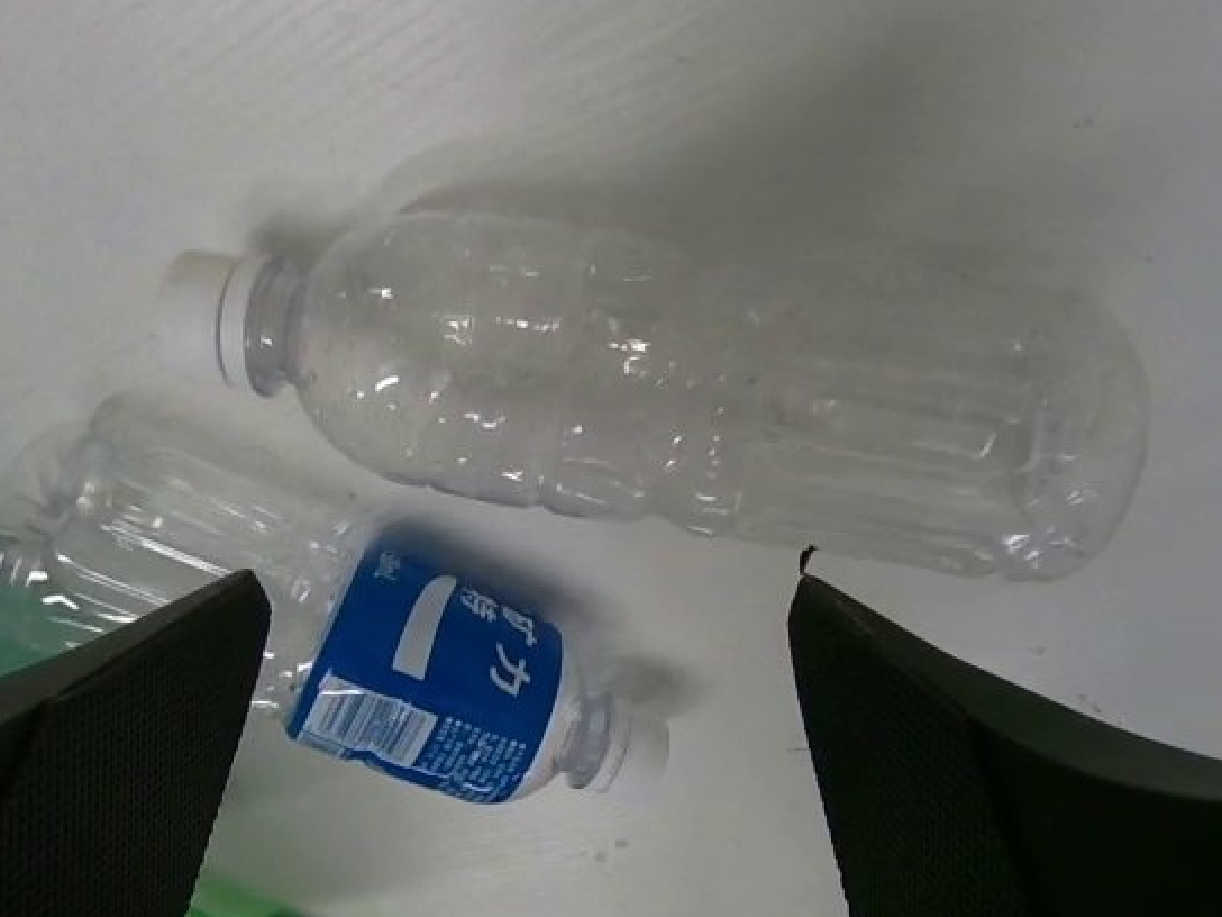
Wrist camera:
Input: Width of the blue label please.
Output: About 69 millimeters.
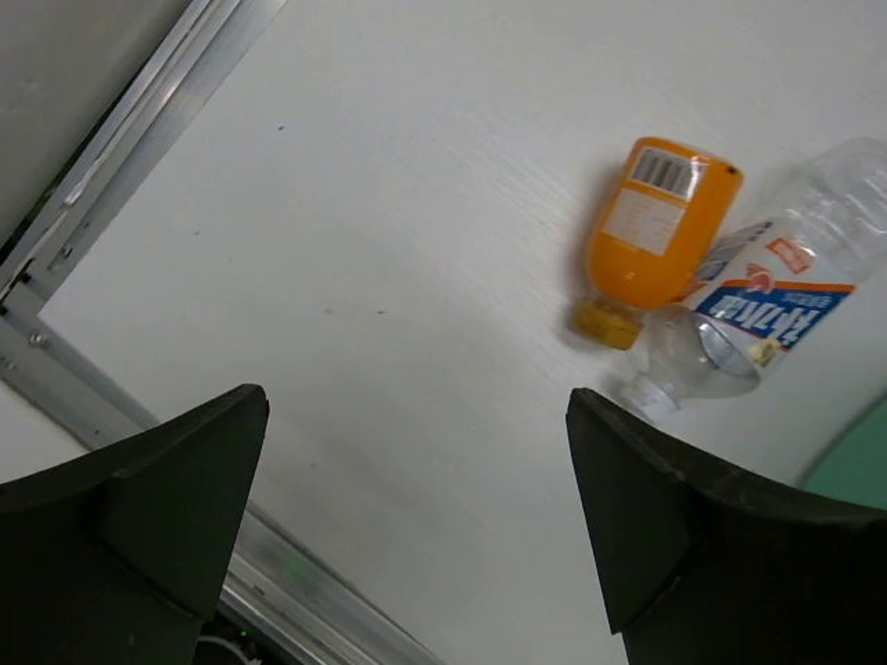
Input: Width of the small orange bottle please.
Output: About 60 millimeters.
